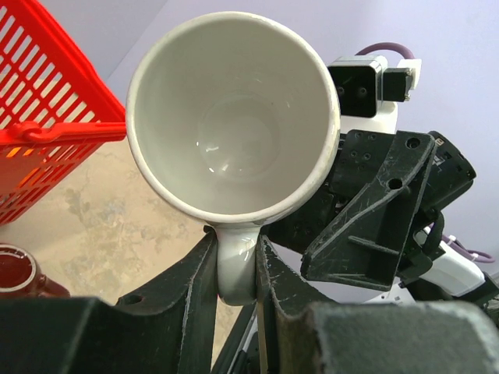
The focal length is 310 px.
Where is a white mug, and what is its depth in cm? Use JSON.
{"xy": [232, 107], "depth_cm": 15.5}
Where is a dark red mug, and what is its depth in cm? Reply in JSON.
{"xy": [23, 280], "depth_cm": 32.1}
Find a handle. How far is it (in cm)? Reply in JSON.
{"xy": [236, 272], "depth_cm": 12.9}
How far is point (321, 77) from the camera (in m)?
0.126
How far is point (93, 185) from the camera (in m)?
0.602
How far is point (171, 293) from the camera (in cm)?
7.7
